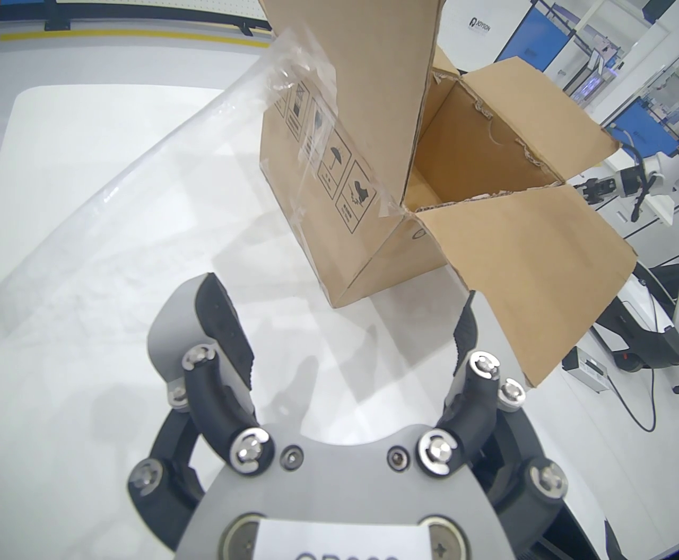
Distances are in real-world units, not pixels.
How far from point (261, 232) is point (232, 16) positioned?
231.4cm

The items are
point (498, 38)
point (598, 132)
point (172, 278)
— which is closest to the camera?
point (172, 278)

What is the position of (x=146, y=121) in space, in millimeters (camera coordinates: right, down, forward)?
(-269, -216, 325)

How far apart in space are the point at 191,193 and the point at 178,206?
0.024 meters

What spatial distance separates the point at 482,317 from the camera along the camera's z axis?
0.099 meters

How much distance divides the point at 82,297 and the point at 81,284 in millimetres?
14

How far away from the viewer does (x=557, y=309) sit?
16.2 centimetres

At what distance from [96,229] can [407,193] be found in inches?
16.64

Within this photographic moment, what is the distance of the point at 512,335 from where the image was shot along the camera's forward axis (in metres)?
0.138

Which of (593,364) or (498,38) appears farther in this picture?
(498,38)

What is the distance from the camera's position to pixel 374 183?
0.577 ft

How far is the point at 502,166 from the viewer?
1.207 ft

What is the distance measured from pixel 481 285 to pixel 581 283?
0.354ft

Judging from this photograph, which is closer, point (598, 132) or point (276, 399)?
point (276, 399)

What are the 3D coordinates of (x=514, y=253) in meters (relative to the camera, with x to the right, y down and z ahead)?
(0.119, -0.019, 0.174)

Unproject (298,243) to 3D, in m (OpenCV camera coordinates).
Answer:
(-0.057, -0.047, 0.317)

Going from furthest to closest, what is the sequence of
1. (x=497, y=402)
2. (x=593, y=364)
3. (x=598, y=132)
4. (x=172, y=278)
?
(x=593, y=364), (x=598, y=132), (x=172, y=278), (x=497, y=402)

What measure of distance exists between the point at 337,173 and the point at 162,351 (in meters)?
0.177

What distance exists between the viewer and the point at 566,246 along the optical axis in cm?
20.4

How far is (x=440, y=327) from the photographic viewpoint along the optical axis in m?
0.327

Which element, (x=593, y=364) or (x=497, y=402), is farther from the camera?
(x=593, y=364)

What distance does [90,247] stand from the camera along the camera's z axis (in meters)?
0.233

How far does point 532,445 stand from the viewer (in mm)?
68
